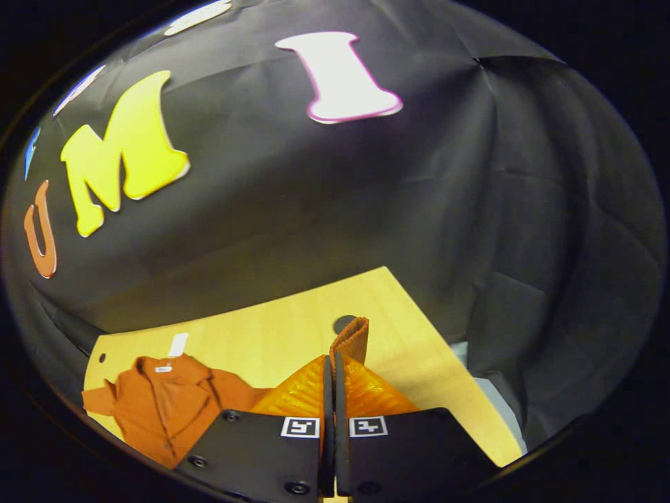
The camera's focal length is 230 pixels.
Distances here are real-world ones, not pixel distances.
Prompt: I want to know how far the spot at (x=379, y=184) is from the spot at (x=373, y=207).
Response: Looks like 56 millimeters.

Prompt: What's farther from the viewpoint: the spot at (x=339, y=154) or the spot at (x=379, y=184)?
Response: The spot at (x=379, y=184) is farther.

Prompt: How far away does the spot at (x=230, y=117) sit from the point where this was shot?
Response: The depth is 282 millimeters.

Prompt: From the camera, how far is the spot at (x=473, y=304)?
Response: Around 723 millimeters.

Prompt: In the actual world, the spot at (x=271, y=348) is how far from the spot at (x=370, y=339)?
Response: My estimate is 195 millimeters.

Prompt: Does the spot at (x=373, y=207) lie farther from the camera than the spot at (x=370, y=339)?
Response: Yes

